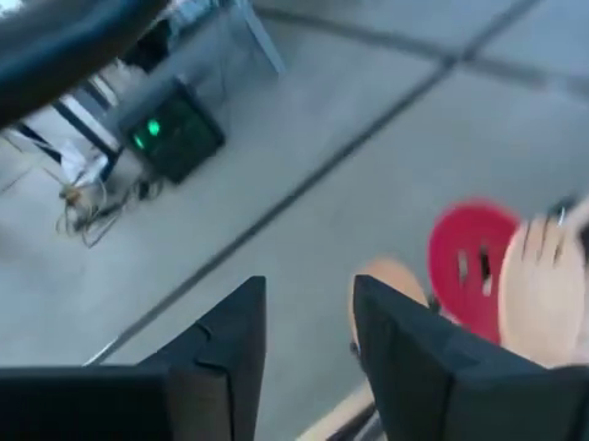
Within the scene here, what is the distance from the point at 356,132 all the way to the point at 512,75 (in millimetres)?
737

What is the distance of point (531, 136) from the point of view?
5.117 ft

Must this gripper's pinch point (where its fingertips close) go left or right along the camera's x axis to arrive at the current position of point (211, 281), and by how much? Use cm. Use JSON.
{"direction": "left", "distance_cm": 41.6}

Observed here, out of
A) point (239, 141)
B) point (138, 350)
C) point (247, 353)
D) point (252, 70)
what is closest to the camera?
point (247, 353)

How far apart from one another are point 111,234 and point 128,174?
0.62m

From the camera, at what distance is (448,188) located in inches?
62.96

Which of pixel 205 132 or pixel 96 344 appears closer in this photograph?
pixel 96 344

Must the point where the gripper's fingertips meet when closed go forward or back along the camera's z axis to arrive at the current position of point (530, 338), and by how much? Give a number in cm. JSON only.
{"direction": "forward", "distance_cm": 12.8}

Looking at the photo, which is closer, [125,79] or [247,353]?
[247,353]

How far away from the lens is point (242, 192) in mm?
2262

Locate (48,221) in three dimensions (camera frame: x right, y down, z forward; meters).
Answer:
(-2.159, 0.005, 3.373)

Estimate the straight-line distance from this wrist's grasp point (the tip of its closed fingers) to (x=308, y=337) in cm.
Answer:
144.7

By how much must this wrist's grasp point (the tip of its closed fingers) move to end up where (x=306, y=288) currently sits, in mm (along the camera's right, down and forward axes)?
(40, 261, 1532)

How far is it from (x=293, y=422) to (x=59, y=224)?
9.314 ft

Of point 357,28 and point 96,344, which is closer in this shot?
point 96,344

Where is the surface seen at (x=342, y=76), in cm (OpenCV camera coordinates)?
(30.1, -90.5, 251.4)

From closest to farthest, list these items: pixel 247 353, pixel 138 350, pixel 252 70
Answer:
pixel 247 353, pixel 138 350, pixel 252 70

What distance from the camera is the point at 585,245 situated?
36.9 cm

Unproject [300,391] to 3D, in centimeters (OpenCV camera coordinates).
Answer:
(1.8, 59.8, 138.1)

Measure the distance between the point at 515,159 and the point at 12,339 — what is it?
3.02 meters

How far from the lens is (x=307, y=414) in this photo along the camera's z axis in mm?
1319

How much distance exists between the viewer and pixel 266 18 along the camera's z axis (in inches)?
146.73

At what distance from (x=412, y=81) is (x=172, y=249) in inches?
63.41

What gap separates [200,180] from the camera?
2.58 meters

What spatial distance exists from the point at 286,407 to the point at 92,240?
208.7 cm

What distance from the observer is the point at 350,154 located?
2018mm

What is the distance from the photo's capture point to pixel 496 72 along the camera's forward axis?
1872mm
